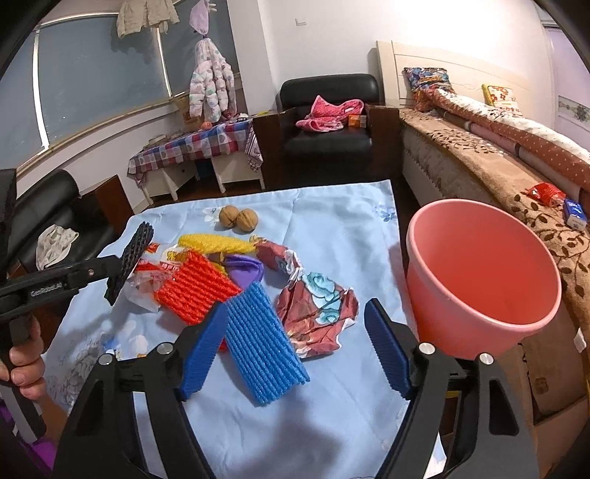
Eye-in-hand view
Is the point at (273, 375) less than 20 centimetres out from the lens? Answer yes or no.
Yes.
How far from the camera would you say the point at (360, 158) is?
128.9 centimetres.
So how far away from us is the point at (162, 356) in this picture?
6.3 centimetres.
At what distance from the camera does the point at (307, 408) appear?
14.0 centimetres.
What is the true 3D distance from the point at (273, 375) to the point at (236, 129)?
153.3 centimetres.
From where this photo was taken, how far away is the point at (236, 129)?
135.5 centimetres.
